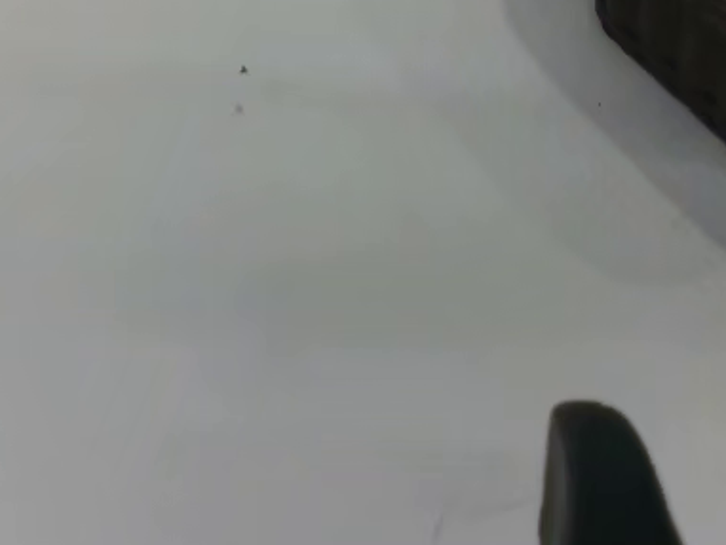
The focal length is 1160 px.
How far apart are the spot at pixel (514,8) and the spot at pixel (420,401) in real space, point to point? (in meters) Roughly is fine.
0.19 m

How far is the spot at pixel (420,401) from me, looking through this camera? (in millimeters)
442 mm

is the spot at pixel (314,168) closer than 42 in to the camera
Yep

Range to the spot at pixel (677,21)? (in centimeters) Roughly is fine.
45 cm

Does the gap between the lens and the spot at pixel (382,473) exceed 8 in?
Yep

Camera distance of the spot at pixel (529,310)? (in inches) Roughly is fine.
18 in

